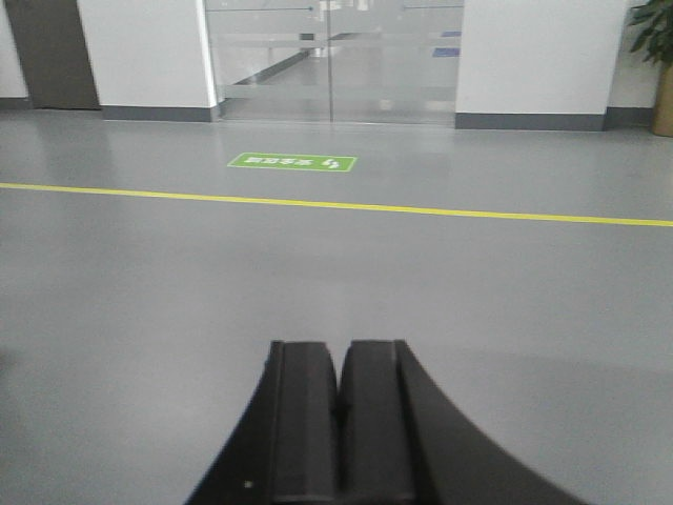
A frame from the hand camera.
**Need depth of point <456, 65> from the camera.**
3.45 m

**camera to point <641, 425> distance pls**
1.21 m

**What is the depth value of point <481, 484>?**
0.09 m

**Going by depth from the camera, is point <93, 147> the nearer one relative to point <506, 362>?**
no

